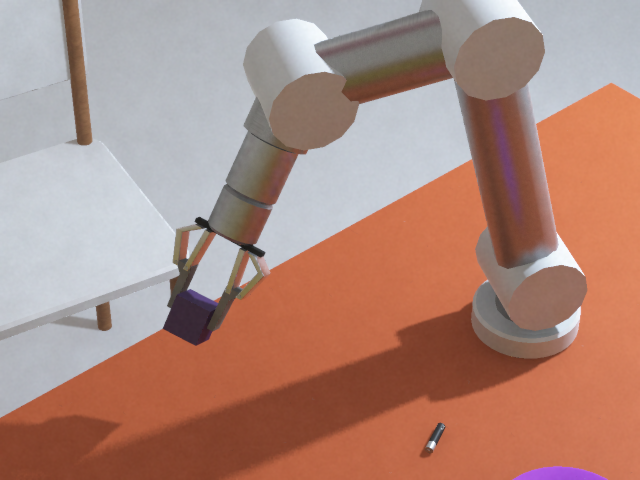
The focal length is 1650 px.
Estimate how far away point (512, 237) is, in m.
2.00
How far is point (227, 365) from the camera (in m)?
2.08
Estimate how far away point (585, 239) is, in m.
2.28
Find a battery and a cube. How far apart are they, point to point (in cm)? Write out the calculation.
Battery: at (435, 438), depth ≈ 197.4 cm
Cube: at (190, 317), depth ≈ 194.5 cm
Offset in the image plane ≈ 32.5 cm
Depth offset = 197.4 - 194.5 = 2.9 cm
Total distance = √(offset in the image plane² + depth offset²) = √(32.5² + 2.9²) = 32.6 cm
